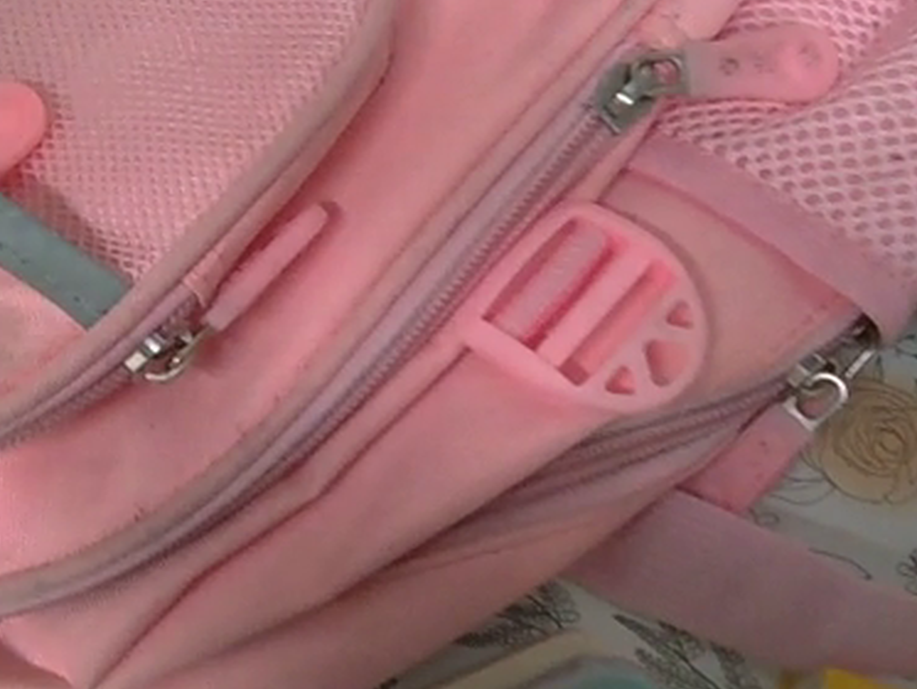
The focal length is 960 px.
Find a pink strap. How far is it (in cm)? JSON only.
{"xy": [692, 564], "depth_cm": 18.7}
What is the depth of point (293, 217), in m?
0.165
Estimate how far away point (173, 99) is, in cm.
16.7
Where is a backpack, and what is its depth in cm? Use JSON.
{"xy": [116, 279], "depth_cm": 15.0}
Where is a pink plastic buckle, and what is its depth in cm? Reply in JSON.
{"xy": [588, 311], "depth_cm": 16.2}
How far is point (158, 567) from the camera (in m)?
0.163
